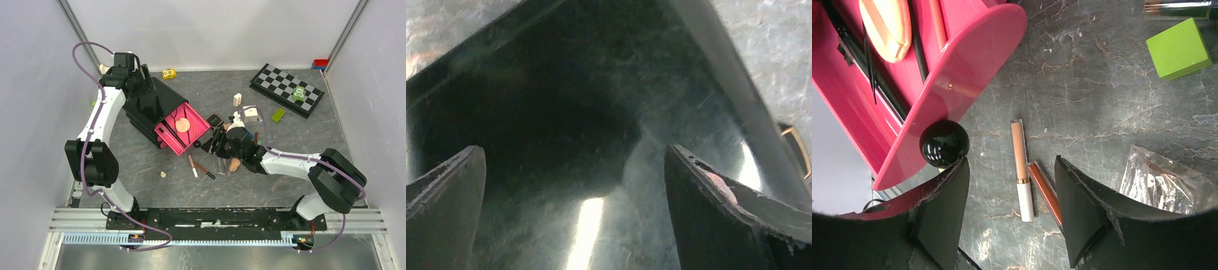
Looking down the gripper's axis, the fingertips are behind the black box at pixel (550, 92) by 0.021 m.
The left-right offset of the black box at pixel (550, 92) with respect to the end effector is 0.009 m left.
